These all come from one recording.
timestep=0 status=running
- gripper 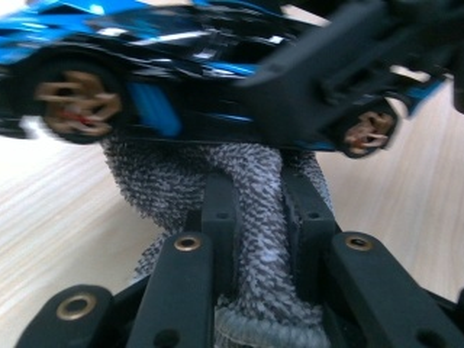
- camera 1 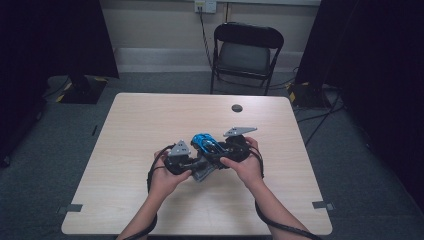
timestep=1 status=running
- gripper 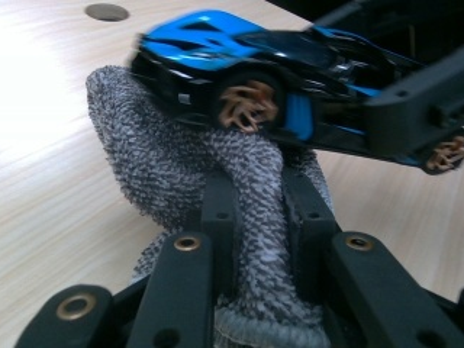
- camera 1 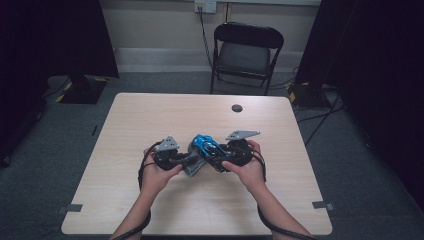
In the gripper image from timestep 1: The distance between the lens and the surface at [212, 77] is 92 mm.
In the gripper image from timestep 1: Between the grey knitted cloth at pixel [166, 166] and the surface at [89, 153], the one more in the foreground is the grey knitted cloth at pixel [166, 166].
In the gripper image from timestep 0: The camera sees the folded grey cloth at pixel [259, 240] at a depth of 79 mm.
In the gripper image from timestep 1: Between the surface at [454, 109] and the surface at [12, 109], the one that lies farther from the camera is the surface at [12, 109].
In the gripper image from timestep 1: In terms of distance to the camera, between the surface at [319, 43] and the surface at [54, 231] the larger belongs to the surface at [54, 231].
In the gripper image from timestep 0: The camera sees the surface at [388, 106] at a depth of 102 mm.
